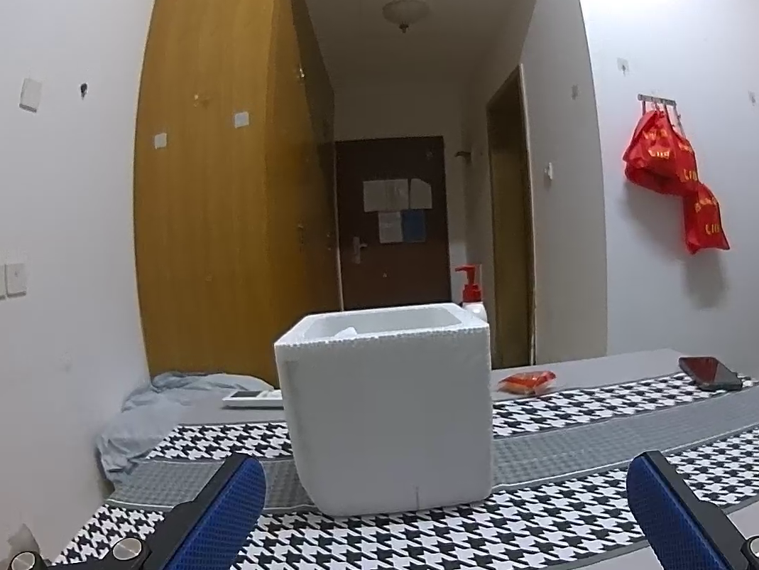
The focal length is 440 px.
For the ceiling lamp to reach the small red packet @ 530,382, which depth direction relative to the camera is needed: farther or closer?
closer
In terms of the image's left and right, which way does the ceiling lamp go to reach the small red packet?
right
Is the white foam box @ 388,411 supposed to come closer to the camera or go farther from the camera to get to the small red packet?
farther
